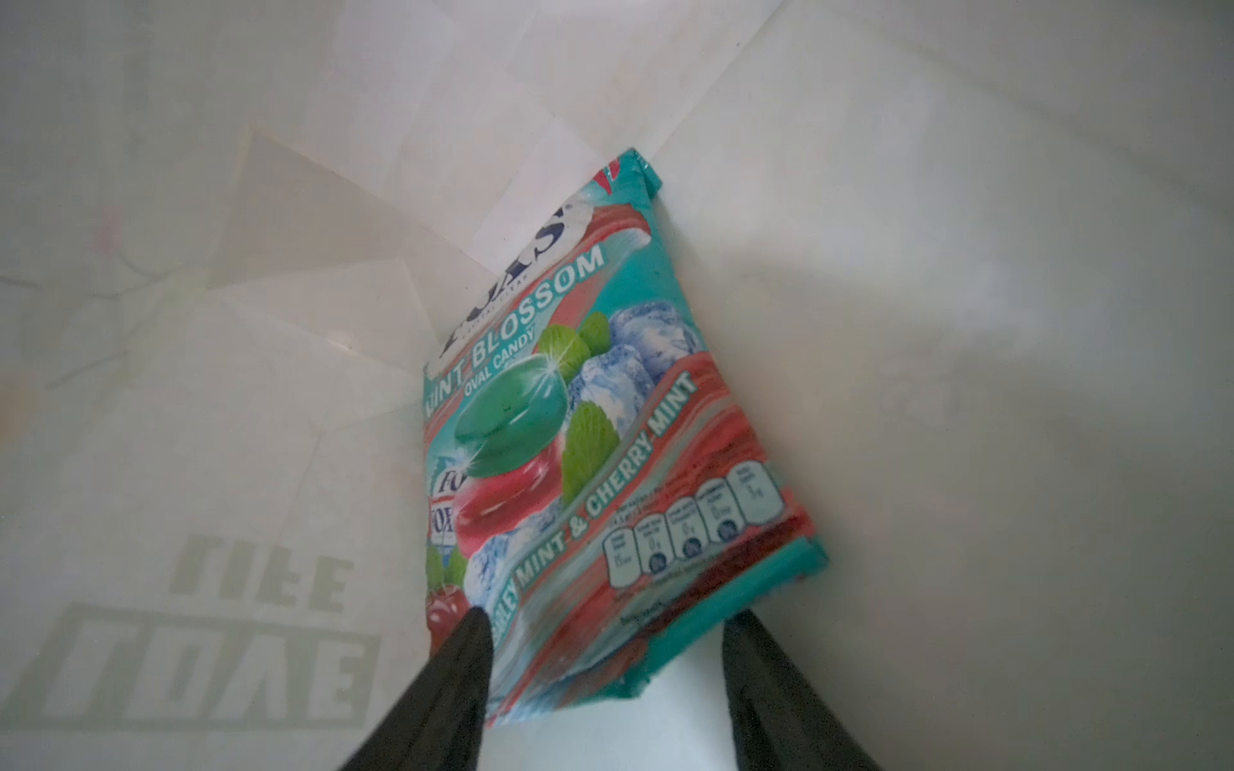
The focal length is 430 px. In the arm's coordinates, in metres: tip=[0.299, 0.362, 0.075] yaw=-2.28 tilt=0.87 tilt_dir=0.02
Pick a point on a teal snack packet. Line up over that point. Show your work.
Teal snack packet: pixel (600, 434)
Going straight down, the gripper lands at: (628, 620)
Gap right in the picture ≈ -0.015 m
Gap up in the picture ≈ 0.041 m
Picture right, in the arm's axes = (cos(yaw), sin(yaw)) = (cos(-2.28), sin(-2.28)) = (-0.651, -0.759)
Picture up, in the arm's axes = (-sin(yaw), cos(yaw)) = (0.759, -0.651)
Move = gap right · picture right + gap up · picture up = -0.015 · (-0.651, -0.759) + 0.041 · (0.759, -0.651) = (0.041, -0.015) m
Goal = tip + move = (0.299, 0.362) + (0.041, -0.015) = (0.340, 0.347) m
Distance to move = √(0.041² + (-0.015)²) = 0.044 m
Lined up to begin with (within 0.02 m)? 0.044 ≥ 0.02, so no
